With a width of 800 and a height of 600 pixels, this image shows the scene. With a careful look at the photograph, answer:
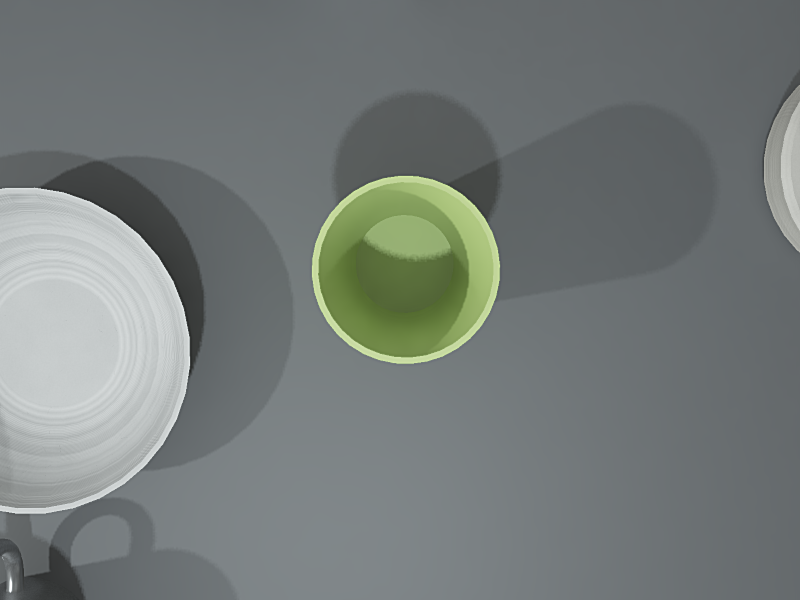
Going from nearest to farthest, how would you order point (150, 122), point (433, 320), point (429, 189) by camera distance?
point (429, 189)
point (433, 320)
point (150, 122)

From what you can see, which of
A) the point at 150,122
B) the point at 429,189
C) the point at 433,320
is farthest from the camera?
the point at 150,122

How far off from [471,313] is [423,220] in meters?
0.103

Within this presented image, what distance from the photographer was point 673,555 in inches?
24.09

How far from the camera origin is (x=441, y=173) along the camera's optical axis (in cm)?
59.7

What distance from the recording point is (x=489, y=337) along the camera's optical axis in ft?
1.980

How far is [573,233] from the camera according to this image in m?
0.600

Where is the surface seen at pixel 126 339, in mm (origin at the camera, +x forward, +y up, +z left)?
(598, -23, 161)

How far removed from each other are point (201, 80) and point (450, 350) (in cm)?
23.1

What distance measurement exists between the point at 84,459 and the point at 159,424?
0.182 ft

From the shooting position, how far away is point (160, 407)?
22.64 inches

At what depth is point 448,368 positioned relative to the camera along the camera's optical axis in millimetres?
605

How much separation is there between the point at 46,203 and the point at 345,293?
173 mm

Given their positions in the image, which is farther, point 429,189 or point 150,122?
point 150,122

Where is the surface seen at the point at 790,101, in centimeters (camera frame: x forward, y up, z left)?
(58.0, 11.3, -22.3)

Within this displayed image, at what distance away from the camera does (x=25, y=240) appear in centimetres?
58.4

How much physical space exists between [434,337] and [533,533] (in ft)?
0.535

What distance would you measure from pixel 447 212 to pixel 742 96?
0.655 ft

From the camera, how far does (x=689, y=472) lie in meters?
0.609

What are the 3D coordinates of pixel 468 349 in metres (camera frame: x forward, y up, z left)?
(0.604, -0.029, -0.041)

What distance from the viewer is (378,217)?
1.894ft

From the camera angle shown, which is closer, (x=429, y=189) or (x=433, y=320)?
(x=429, y=189)

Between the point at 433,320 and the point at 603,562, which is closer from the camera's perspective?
the point at 433,320
